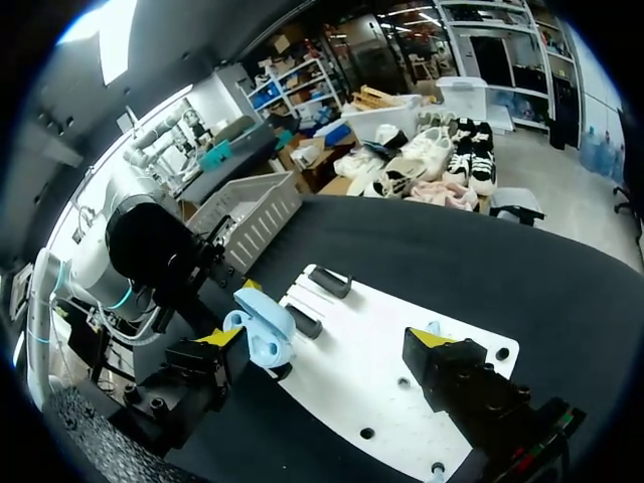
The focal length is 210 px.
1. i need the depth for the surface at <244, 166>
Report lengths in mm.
1186 millimeters.
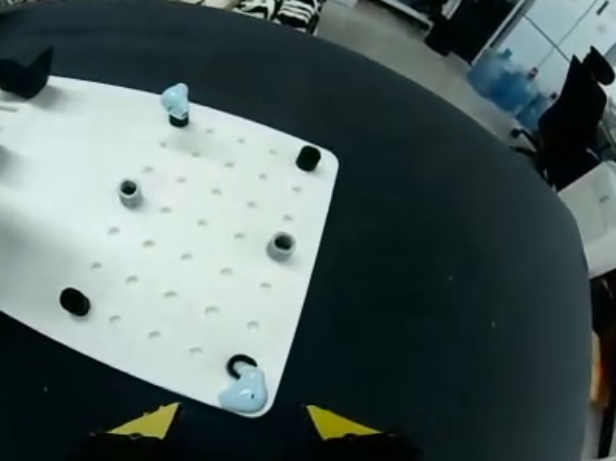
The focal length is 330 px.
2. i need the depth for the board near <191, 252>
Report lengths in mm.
147 millimeters.
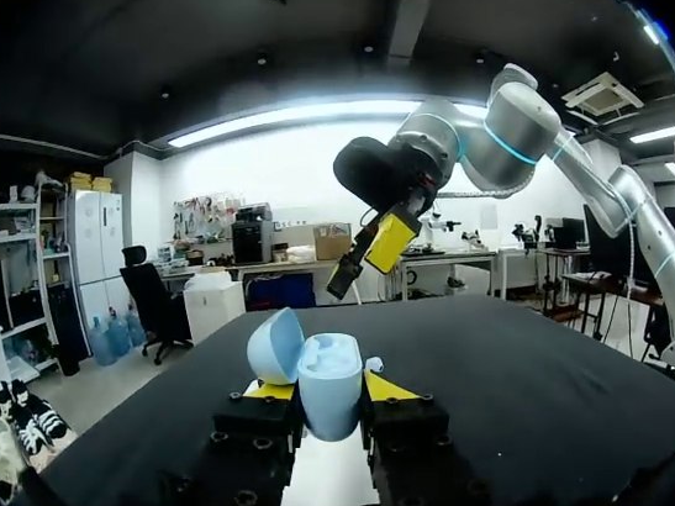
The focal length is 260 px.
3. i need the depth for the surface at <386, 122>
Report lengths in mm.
3067 millimeters.
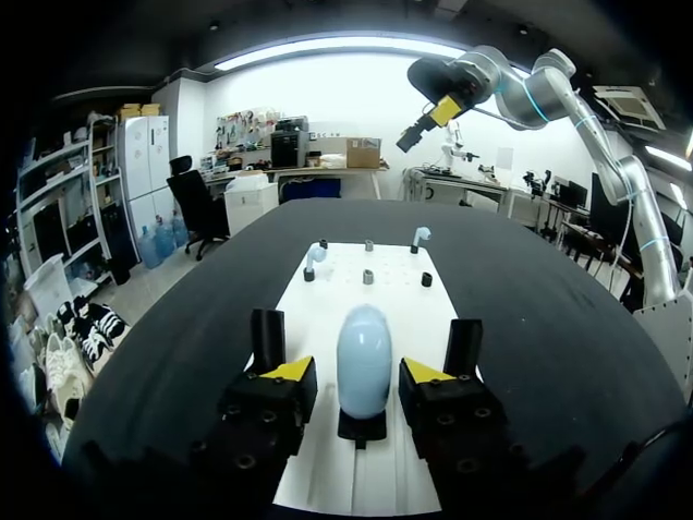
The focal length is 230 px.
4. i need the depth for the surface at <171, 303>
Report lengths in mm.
207 millimeters.
